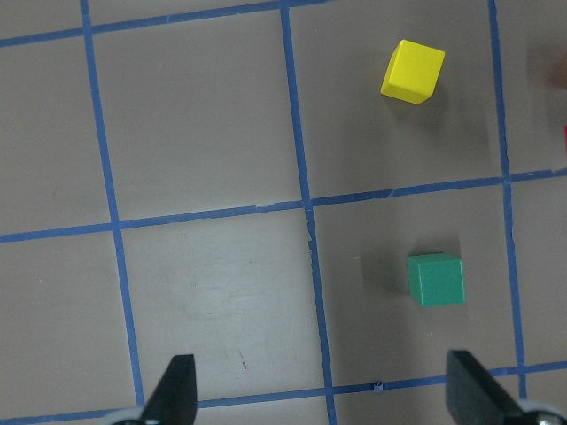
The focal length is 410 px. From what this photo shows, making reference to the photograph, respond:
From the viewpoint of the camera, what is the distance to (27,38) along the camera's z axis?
50.0 cm

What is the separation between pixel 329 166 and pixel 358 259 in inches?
4.79

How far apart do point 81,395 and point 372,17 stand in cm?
59.9

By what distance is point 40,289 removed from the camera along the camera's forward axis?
52.1 cm

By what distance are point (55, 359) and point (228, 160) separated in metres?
0.341

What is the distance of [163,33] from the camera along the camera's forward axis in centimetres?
49.5

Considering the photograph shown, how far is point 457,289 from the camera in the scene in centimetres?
45.6

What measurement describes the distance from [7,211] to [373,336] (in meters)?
0.487

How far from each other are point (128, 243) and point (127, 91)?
18.8 centimetres

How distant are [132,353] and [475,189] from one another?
476 millimetres

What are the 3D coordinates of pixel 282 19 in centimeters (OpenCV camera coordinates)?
(-0.6, -23.1, 49.1)

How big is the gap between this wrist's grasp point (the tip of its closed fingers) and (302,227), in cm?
34.9

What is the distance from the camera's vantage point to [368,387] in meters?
0.517

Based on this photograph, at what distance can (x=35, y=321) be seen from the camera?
1.718 ft

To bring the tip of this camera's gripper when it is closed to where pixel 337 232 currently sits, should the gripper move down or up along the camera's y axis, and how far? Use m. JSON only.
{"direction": "up", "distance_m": 0.033}

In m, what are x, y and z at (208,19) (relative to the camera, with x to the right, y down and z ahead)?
(-0.095, -0.231, 0.493)

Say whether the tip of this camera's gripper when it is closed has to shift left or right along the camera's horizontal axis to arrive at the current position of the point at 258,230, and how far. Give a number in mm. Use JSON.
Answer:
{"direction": "left", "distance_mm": 48}

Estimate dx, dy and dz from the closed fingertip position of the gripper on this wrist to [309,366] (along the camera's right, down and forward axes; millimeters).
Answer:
(16, 137, 358)

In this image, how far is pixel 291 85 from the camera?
0.496 m

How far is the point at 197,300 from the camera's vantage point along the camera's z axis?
0.517 meters

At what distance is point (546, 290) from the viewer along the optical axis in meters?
0.505

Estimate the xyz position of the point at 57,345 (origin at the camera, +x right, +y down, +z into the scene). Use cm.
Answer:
(-29.6, 17.2, 52.5)
